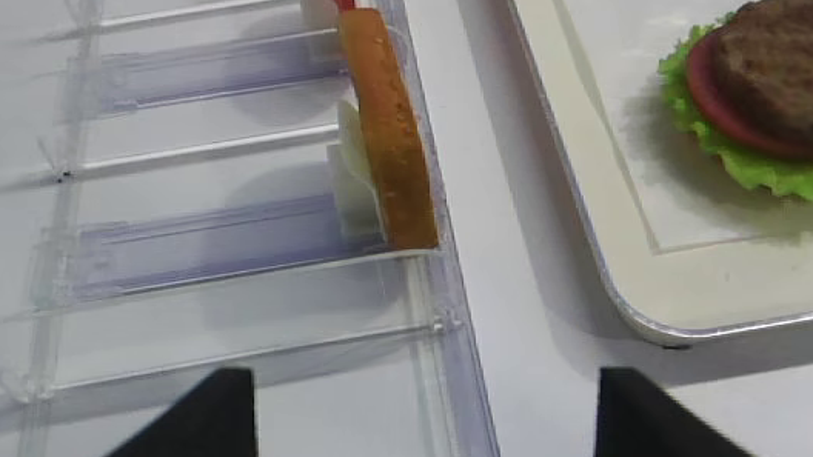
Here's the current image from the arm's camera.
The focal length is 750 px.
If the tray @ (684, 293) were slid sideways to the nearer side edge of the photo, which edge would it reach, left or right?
right
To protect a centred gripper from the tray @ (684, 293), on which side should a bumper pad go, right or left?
right
